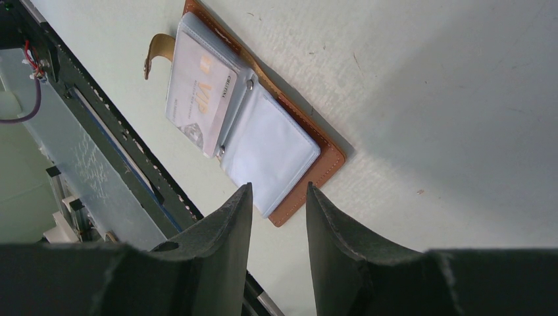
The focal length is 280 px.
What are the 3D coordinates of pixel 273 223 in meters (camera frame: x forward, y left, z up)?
(0.239, 0.007, -0.055)

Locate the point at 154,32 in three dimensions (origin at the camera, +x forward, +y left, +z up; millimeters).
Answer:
(243, 109, 109)

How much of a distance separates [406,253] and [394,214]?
105mm

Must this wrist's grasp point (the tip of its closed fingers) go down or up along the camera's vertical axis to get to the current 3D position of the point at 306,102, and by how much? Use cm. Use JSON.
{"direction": "up", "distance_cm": 5.1}

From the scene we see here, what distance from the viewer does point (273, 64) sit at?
0.18 m

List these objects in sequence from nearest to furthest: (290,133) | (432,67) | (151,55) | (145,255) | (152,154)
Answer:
(145,255) < (432,67) < (290,133) < (151,55) < (152,154)

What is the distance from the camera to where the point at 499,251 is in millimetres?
33

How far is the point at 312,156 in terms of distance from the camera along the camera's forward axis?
170 millimetres

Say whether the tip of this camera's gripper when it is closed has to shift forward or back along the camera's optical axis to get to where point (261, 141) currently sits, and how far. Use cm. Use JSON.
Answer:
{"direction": "forward", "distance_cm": 4.6}

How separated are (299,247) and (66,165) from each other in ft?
2.34

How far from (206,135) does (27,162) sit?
1661 mm

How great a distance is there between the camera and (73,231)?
0.94m

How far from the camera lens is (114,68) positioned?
32.2cm

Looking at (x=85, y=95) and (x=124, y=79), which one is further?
(x=85, y=95)

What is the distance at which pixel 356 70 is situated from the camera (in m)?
0.14

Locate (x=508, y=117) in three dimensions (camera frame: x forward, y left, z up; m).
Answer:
(0.114, -0.092, 0.016)

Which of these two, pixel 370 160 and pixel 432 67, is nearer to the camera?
pixel 432 67

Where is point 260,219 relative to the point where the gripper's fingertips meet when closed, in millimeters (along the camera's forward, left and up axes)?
(107, 17, -39)

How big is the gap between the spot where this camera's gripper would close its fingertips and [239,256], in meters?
0.06

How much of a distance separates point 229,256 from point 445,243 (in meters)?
0.13

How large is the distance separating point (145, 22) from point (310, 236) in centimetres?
23.6

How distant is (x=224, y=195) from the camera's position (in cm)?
28.0

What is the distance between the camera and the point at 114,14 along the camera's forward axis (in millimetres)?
274

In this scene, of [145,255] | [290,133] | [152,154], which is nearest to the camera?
[145,255]

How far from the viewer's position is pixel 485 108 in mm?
117

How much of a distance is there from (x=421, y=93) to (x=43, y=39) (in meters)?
0.52

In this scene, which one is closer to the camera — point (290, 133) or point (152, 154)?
point (290, 133)
